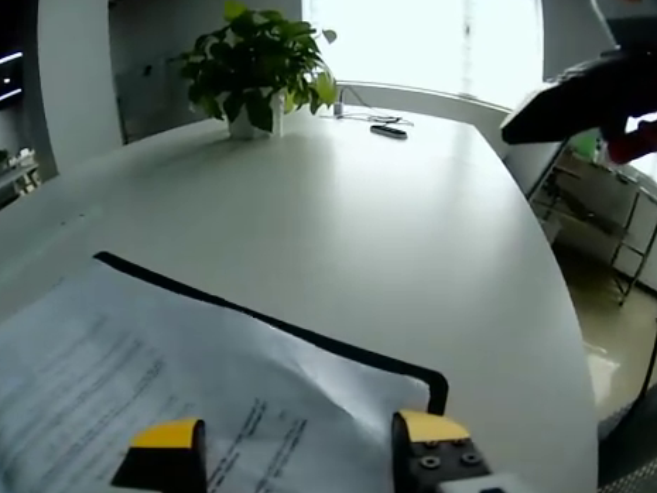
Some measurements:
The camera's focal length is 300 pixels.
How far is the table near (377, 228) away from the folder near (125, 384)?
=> 24.0 centimeters
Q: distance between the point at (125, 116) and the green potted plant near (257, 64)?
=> 319.4 centimeters
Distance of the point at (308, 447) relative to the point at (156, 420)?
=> 7.1 centimeters
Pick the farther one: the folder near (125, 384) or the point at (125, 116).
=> the point at (125, 116)
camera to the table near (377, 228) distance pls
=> 28.0 centimeters
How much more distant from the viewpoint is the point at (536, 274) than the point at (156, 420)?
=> 12.7 centimeters
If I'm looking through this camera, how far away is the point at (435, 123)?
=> 114.1 centimeters
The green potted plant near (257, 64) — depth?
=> 51.5 centimeters
